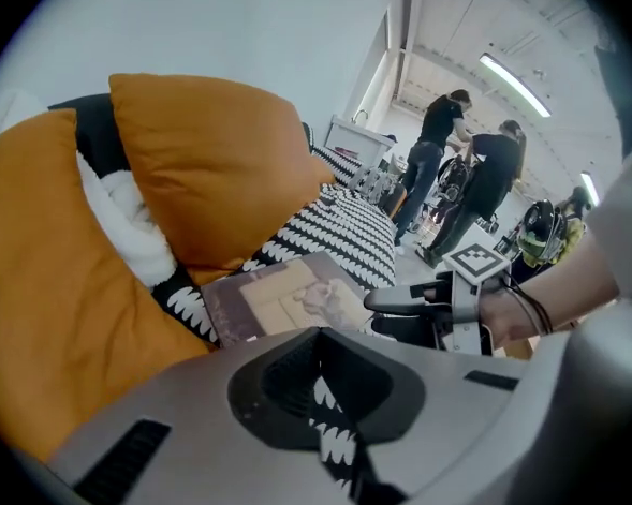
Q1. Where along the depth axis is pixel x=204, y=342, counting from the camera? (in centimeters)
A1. about 15.9 centimetres

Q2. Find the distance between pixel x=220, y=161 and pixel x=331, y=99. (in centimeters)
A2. about 111.1 centimetres

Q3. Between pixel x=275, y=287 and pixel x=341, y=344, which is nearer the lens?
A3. pixel x=341, y=344

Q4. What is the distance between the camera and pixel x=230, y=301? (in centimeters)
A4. about 19.3 centimetres

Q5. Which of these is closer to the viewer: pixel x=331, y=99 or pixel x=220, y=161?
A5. pixel x=220, y=161

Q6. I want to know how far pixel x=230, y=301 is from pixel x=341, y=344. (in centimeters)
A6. about 16.8 centimetres

